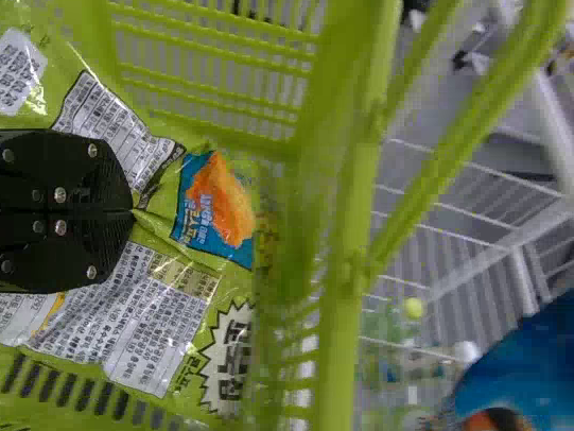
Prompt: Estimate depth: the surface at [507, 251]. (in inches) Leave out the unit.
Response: 21.7

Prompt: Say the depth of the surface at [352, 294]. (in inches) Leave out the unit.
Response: 6.4

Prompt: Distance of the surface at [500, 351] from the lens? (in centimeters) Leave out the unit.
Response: 31.2

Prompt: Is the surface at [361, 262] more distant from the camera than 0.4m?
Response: no

